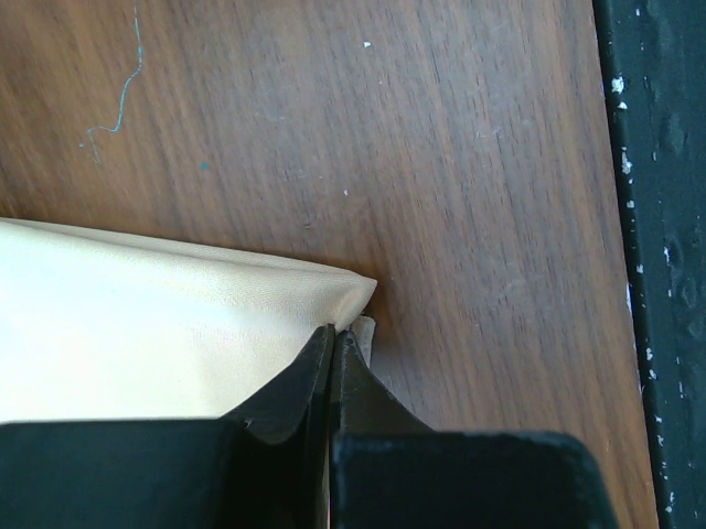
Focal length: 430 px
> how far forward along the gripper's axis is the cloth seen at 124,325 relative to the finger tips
0.014 m
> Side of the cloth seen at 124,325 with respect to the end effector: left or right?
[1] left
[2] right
1
